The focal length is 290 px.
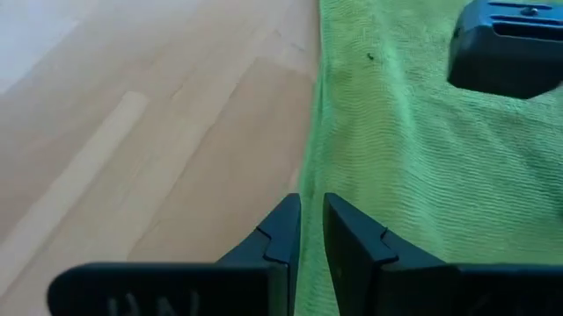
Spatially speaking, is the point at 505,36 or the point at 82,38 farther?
the point at 82,38

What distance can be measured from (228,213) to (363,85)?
10.2 centimetres

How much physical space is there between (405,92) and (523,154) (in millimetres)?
71

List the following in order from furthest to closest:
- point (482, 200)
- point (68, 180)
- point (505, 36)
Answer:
1. point (482, 200)
2. point (68, 180)
3. point (505, 36)

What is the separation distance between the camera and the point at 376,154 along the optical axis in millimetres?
145

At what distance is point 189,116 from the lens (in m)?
0.142

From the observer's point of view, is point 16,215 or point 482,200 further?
point 482,200

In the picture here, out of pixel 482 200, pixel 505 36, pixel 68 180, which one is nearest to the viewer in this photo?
pixel 505 36

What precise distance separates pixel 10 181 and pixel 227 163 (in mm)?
91

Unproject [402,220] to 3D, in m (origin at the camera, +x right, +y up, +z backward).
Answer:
(0.055, -0.028, -0.133)

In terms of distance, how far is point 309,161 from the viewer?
14.1 cm

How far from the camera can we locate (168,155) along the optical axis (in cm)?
13.3

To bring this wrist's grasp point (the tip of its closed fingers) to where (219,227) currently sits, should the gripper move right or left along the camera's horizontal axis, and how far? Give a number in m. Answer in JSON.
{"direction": "left", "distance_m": 0.038}

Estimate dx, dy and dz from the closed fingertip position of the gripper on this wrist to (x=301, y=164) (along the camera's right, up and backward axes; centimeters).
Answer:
(-0.2, 1.7, -3.1)

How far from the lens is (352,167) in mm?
144

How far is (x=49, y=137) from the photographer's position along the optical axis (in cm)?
12.9

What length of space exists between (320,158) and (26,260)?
129 mm

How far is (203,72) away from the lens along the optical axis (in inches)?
6.03

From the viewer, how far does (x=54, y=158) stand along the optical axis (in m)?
0.126

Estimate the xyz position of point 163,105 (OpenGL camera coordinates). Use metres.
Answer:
(-0.061, 0.028, -0.143)

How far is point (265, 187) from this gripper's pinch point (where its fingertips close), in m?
0.032

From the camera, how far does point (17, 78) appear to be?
5.40 inches

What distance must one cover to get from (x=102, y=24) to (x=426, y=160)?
19.1cm

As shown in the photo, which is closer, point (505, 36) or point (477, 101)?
point (505, 36)

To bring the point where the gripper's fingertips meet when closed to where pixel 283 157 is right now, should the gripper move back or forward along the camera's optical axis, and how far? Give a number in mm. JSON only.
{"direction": "forward", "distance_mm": 32}

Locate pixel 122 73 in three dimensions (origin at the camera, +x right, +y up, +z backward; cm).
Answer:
(-8.3, 4.5, -14.6)

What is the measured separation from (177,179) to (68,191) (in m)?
0.045
